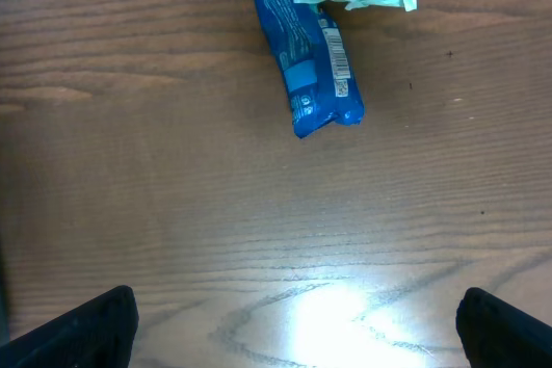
Which side would I find the barcode at column 332, row 36 on relative to my fingers, left or right? Answer in JSON.
=> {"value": "right"}
State the lateral offset of the blue packet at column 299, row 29 with respect to the gripper tips. [cm] Answer in JSON. Use signs: + is right.
=> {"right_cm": 0.4}
Please tell me the depth of the blue packet as seen from the camera. [cm] Answer in JSON.
=> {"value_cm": 23.3}
How far is the barcode at column 332, row 36 from the tool's pointing line, up or down, in the wrist camera image (cm)? Answer in JSON. Use signs: + is up.
=> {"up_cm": 6.3}
Looking through the gripper camera, what's the vertical distance between the gripper's aim line and the blue packet (cm)? Answer in JSON. Positive means up.
=> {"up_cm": 6.8}
